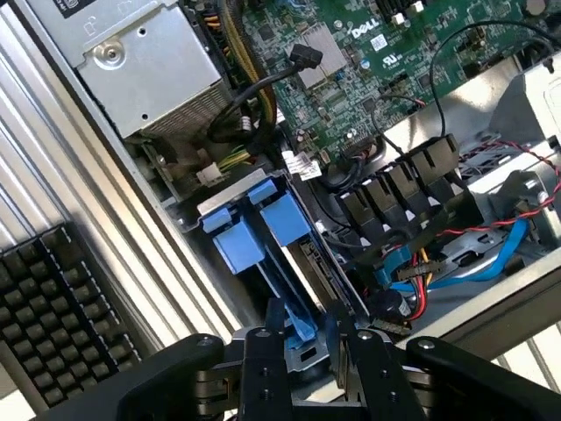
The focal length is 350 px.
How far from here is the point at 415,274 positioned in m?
0.18

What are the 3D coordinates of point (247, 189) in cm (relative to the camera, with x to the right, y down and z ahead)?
(-1.9, -1.5, 20.1)

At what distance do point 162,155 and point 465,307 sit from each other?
20.9 cm

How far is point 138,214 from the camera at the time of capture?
36.1 centimetres

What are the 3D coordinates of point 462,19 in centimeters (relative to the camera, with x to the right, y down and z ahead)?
(17.5, -18.7, 32.7)

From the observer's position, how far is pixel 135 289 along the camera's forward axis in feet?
1.22

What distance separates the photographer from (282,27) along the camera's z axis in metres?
0.32

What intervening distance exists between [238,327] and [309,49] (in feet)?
0.71

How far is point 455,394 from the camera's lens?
93mm

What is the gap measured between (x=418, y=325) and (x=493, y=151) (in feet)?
0.60

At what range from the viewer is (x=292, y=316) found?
0.771 feet

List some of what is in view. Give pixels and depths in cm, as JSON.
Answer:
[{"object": "disk", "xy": [286, 224], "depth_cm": 20.6}]

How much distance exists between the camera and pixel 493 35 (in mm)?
328

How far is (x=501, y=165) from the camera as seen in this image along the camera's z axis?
0.875 feet

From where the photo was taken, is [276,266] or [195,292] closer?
[276,266]

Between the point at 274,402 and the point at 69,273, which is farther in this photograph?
the point at 69,273

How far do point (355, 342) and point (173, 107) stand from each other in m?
0.15

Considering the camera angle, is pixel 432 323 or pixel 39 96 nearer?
pixel 432 323
